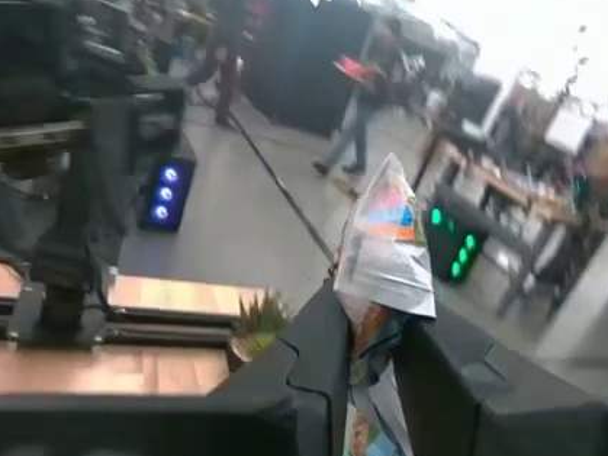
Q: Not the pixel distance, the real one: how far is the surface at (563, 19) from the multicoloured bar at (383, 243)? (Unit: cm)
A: ~466.0 centimeters
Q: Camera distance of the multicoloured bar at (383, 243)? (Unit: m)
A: ~0.090 meters
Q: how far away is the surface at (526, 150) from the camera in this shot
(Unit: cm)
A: ~395.1 centimeters
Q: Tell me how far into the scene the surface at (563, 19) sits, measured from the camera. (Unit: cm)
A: ~382.6 centimeters
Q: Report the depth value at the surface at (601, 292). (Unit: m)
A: ~3.797 meters
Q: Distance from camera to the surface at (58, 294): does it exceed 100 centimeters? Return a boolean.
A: false
